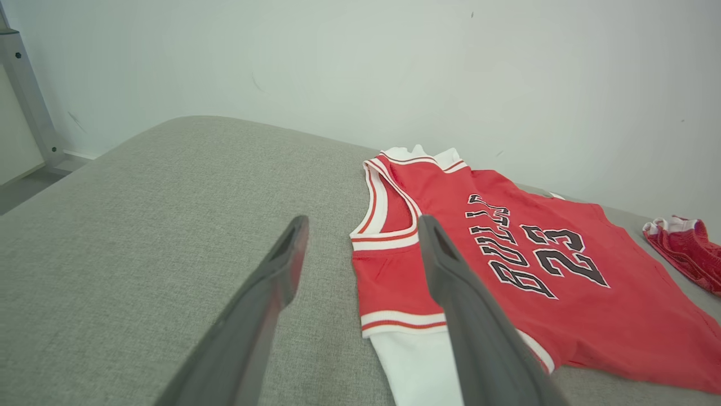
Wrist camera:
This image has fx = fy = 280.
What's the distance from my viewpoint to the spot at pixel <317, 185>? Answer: Roughly 31.9 centimetres.
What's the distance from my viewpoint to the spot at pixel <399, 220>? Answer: Roughly 28.7 centimetres.
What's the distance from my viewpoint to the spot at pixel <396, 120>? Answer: Roughly 60.1 centimetres.
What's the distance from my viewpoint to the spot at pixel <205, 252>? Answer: Roughly 21.9 centimetres.
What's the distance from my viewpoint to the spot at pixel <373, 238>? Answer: Roughly 24.4 centimetres.
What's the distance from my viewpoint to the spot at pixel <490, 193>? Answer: Roughly 39.6 centimetres.
